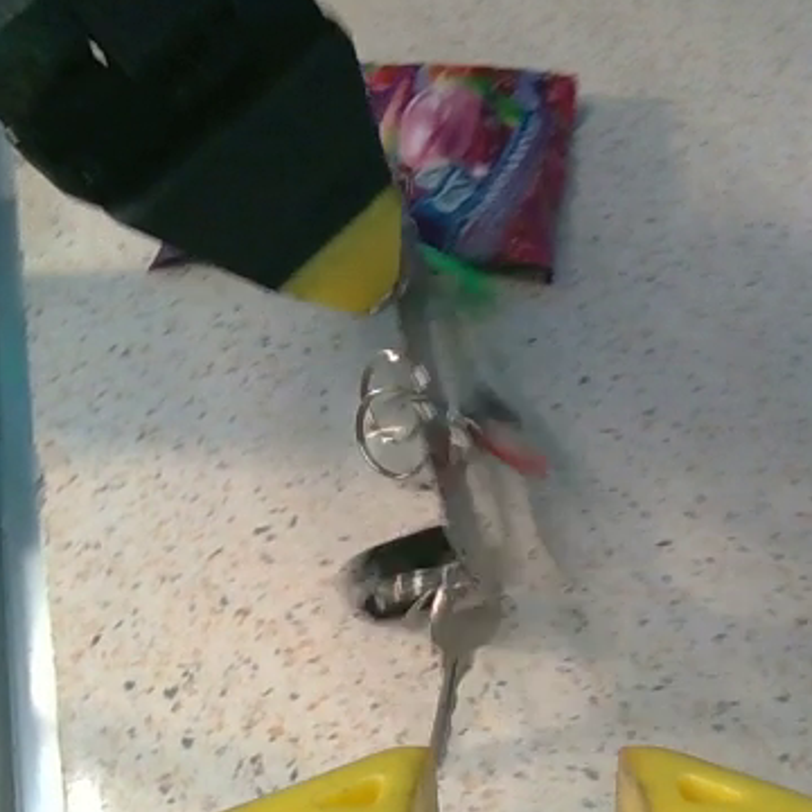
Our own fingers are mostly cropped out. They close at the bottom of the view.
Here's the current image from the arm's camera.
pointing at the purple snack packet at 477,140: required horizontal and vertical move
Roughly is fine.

Left 2cm; up 3cm.

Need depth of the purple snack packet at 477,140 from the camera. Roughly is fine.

About 37cm.

